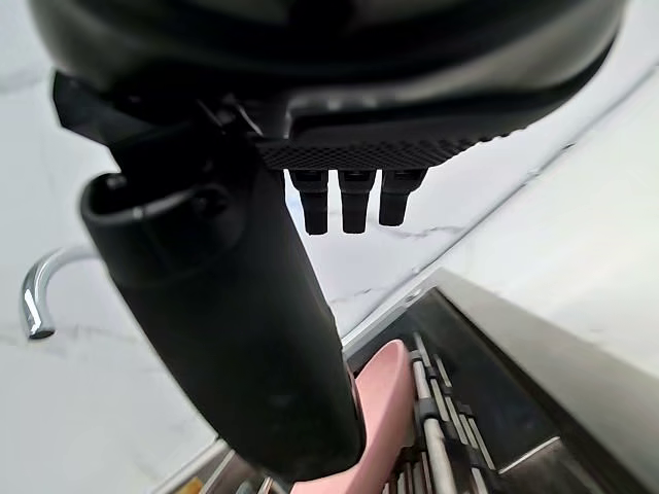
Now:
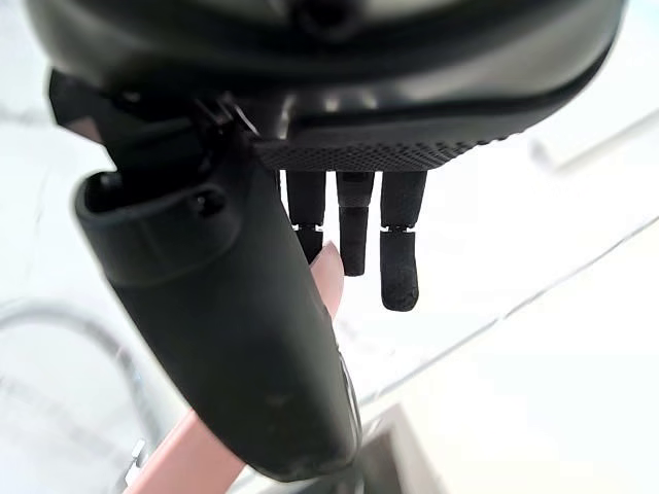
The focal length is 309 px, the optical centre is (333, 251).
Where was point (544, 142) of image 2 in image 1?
out of view
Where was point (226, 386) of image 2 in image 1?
on the gripper
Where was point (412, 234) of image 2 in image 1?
moved
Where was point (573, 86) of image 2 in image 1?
on the gripper
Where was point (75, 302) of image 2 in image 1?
hidden
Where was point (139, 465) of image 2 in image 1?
hidden
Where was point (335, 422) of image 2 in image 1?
on the gripper
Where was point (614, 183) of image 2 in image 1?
out of view
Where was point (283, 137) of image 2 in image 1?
on the gripper
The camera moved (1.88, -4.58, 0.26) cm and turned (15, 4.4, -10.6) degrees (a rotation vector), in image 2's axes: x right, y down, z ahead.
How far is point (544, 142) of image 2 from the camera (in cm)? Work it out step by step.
In image 1: out of view, so can't triangulate
Depth ≈ 47.3 cm
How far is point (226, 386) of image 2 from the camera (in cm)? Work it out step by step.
In image 1: it moves with the camera, so can't triangulate
Depth ≈ 6.3 cm
